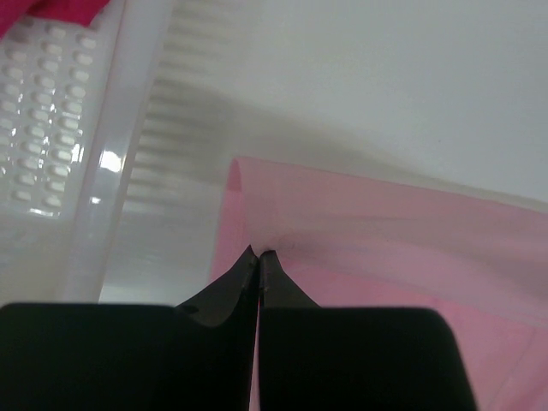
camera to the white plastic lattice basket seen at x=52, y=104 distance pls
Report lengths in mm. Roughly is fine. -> 190mm
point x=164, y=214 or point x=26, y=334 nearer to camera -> point x=26, y=334
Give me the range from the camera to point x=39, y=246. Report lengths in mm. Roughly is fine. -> 201mm
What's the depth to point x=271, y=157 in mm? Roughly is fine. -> 225mm
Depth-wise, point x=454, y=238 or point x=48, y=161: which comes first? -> point x=48, y=161
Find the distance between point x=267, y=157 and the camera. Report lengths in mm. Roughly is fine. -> 225mm
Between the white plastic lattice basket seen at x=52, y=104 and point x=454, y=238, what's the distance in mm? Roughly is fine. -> 286mm
